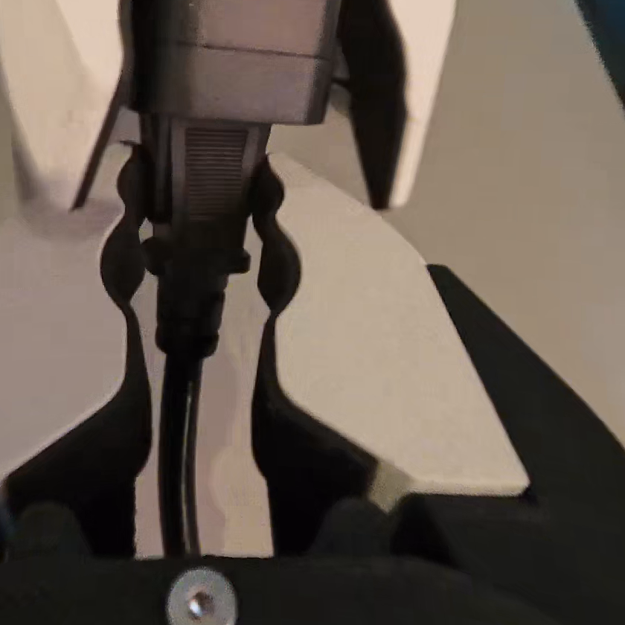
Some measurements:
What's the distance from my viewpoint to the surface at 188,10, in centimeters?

8.7 centimeters

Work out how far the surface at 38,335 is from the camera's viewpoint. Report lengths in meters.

0.079 meters

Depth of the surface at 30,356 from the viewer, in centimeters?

7.6 centimeters

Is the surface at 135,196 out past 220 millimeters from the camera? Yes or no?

No

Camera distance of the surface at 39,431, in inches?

2.7 inches

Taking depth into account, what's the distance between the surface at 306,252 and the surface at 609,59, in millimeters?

399 millimeters

